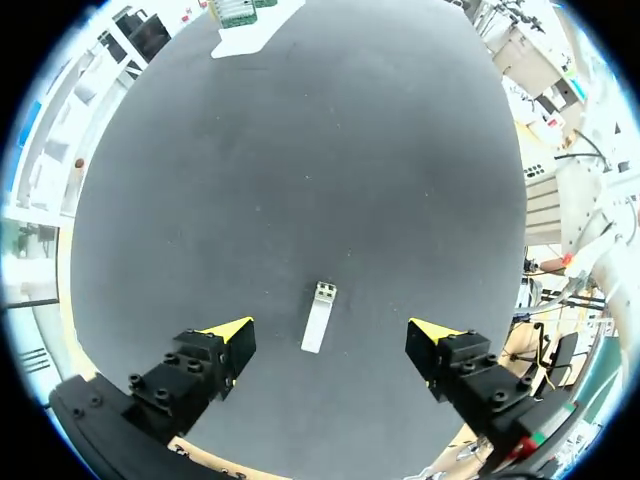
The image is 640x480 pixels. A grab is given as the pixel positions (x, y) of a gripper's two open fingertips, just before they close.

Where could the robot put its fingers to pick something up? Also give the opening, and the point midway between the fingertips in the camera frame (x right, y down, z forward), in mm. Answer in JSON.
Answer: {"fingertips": [[295, 312], [341, 324]], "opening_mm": 36, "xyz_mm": [-9, 56, 153]}

